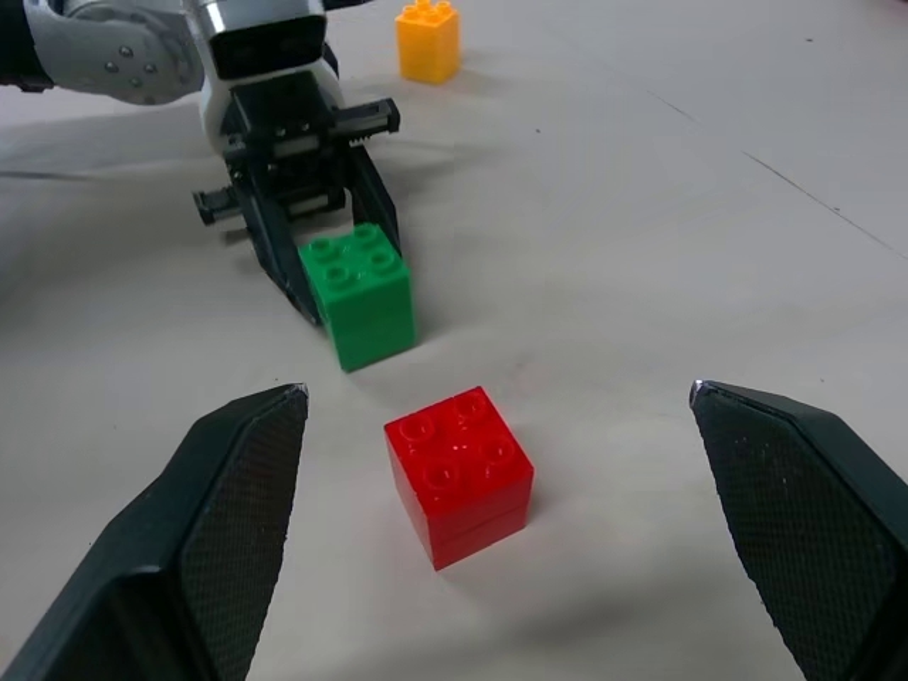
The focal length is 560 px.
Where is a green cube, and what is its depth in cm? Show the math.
Pixel: (358, 273)
Edge pixels: (345, 236), (386, 355)
Apparent size = sqrt((386 - 345)^2 + (355 - 236)^2) = 126 px
Real size: about 4.8 cm
Depth = focal length * real size / apparent size = 560 * 4.8 / 126 = 21.3 cm
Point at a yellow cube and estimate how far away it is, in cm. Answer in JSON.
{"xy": [427, 29], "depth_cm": 33.9}
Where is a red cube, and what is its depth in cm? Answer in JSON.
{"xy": [461, 468], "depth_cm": 14.7}
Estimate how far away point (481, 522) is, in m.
0.154
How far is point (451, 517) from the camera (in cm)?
14.3
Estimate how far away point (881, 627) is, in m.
0.060
